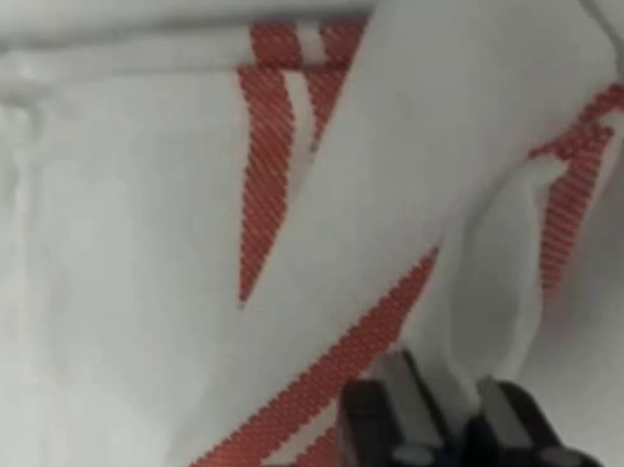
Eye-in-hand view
Check whether the distance from the camera to the red-striped thin white cloth towel @ (381, 187) exceeds 10 inches. True or false?
false

The red-striped thin white cloth towel @ (381, 187) and the spot at pixel (15, 123): distance? Round it.
The distance separating the red-striped thin white cloth towel @ (381, 187) and the spot at pixel (15, 123) is roughly 3 inches.

Distance of the spot at pixel (15, 123) from the lens? Round it.
Along the camera's viewing axis, the spot at pixel (15, 123) is 8 inches out.

depth of the spot at pixel (328, 420)
Round it.
By my estimate, the spot at pixel (328, 420) is 8 inches from the camera.

Determine the distance from the spot at pixel (328, 420) to the spot at pixel (314, 312). Round it.
The direct distance between the spot at pixel (328, 420) and the spot at pixel (314, 312) works out to 1 inch.

Find the distance between the spot at pixel (314, 312) and the camera. Round it.
The depth of the spot at pixel (314, 312) is 8 inches.

Depth reading at the spot at pixel (356, 208)? Round it.
Relative to the camera, the spot at pixel (356, 208) sits at a depth of 8 inches.

